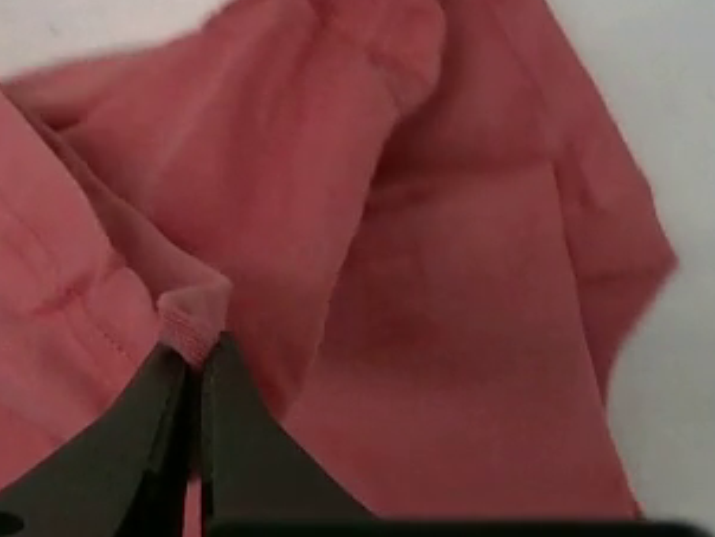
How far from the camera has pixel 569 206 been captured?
0.276 m

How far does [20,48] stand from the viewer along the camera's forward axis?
0.939 ft

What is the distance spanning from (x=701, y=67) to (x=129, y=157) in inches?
6.51

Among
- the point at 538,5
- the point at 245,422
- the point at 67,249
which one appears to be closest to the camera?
the point at 245,422

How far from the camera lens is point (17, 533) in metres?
0.070

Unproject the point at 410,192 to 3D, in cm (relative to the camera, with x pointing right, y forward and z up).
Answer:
(1.4, 26.9, 2.2)

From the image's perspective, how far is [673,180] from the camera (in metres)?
0.287

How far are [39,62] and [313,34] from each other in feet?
0.320

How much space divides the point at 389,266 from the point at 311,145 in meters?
0.050

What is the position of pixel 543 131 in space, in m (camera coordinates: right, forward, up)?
(0.052, 0.272, 0.039)

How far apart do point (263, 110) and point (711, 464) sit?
18.4 cm

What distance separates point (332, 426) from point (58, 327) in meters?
0.088

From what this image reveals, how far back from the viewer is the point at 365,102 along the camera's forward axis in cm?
24.1

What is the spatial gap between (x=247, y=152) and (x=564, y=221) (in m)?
0.096

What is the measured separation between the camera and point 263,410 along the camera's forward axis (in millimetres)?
109

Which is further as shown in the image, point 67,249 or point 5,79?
point 5,79

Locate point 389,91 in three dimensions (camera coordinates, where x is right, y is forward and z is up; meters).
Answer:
(0.008, 0.246, 0.047)

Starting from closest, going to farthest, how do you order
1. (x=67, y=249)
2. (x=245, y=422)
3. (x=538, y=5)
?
(x=245, y=422) < (x=67, y=249) < (x=538, y=5)

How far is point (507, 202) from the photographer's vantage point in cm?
27.0

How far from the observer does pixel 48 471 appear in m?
0.088

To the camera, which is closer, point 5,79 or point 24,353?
point 24,353

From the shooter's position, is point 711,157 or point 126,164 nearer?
point 126,164

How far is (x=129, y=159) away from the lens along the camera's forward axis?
9.86 inches
